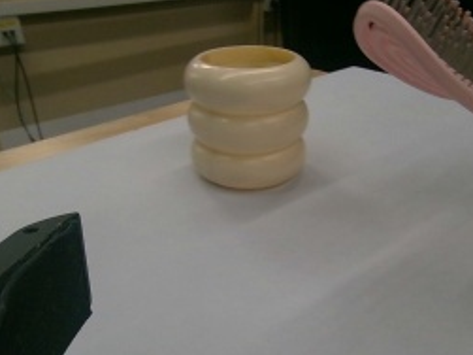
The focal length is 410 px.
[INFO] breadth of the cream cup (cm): 10
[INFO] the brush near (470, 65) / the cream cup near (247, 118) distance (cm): 16
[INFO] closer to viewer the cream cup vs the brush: brush
